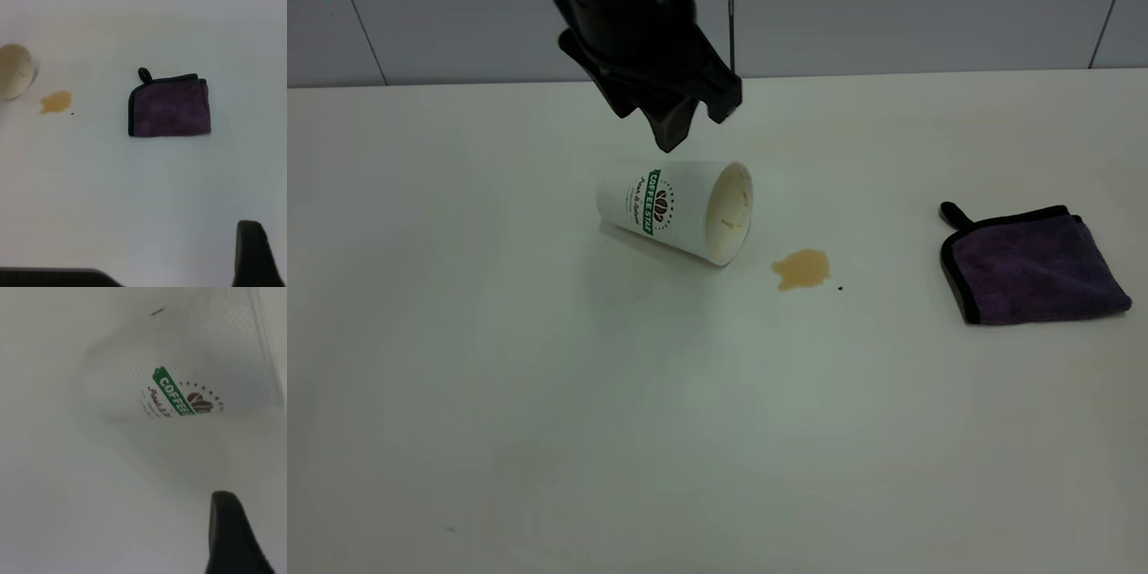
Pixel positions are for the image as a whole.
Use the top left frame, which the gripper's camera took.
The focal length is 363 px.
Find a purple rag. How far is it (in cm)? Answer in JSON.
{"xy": [169, 106], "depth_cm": 57.5}
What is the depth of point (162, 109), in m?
0.57
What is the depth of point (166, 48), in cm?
66.4
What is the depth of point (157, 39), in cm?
67.7
